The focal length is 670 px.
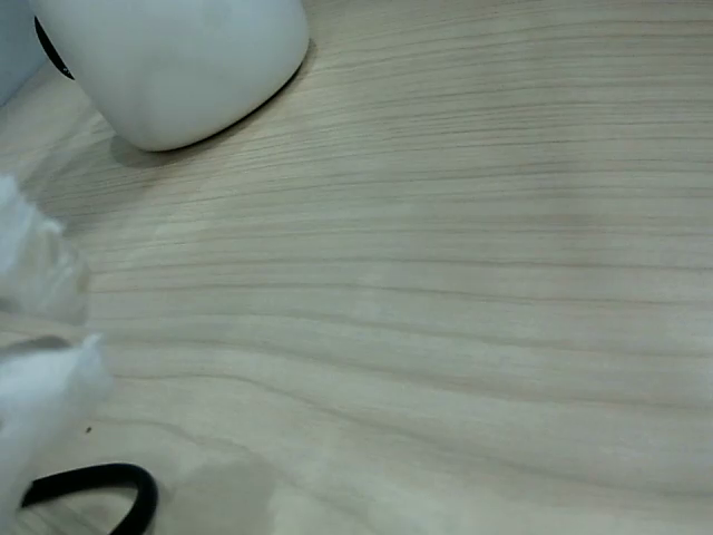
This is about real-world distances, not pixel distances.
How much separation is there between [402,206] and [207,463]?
0.042 meters

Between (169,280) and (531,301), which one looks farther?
(169,280)

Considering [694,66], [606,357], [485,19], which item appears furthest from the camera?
[485,19]

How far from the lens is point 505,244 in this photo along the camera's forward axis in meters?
0.077

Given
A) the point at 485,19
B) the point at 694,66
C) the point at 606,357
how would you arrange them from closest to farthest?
1. the point at 606,357
2. the point at 694,66
3. the point at 485,19

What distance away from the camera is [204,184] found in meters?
0.116

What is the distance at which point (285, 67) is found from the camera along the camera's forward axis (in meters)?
0.123

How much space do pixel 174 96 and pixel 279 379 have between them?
65 mm

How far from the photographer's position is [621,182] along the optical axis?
7.7 centimetres

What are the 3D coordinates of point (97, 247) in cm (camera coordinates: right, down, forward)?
(-5.7, -0.7, 11.8)

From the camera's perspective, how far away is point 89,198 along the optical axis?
0.137 metres

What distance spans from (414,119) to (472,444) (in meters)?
0.058

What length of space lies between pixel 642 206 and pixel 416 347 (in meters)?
0.031

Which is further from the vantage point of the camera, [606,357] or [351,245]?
[351,245]

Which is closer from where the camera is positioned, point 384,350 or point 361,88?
point 384,350

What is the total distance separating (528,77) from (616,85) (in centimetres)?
1.5

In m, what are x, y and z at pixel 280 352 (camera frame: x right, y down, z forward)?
(-0.013, 0.008, 0.080)

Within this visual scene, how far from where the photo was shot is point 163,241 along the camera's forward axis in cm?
10.9

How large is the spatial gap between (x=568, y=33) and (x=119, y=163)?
0.337 ft

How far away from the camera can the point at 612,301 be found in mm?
66

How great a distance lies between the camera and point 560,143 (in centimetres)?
8.5

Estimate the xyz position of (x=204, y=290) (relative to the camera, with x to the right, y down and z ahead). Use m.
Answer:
(-0.027, 0.001, 0.094)

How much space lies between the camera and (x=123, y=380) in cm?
8.8
